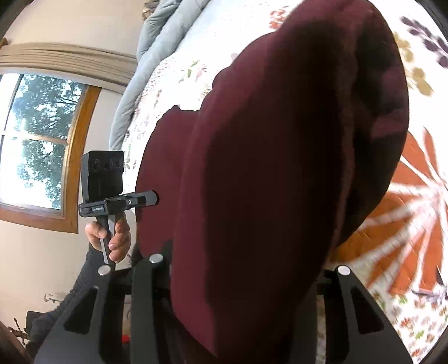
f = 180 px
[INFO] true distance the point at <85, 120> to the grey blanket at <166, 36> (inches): 44.5
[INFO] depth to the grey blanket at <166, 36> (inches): 25.7
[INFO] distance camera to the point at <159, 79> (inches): 28.7
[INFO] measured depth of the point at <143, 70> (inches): 29.6
